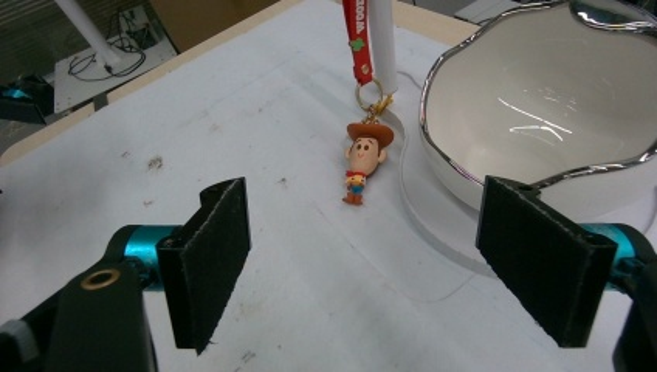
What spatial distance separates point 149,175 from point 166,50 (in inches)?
68.22

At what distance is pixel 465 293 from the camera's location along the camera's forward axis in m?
0.211

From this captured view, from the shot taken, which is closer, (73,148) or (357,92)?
(357,92)

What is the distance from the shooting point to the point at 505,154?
0.829 ft

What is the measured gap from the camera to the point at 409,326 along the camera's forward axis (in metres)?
0.207

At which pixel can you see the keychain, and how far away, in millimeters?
(364, 160), 272 millimeters

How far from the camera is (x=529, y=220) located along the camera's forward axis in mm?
82

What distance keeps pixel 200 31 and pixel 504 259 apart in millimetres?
1872

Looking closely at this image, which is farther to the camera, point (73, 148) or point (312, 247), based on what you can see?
point (73, 148)

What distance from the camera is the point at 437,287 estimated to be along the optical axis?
218 millimetres

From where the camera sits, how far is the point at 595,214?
176mm

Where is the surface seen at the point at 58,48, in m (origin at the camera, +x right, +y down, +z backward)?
(-1.651, -0.836, -2.045)

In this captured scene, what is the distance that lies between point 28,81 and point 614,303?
242.7 cm

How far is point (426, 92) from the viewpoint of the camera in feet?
0.711

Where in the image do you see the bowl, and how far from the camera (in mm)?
(533, 93), 235 mm

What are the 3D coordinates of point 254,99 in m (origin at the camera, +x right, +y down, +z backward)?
(-0.085, -0.100, -0.393)

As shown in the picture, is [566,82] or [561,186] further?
[566,82]

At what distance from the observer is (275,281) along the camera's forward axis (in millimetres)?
243

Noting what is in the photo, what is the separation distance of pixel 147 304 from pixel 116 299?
233 mm
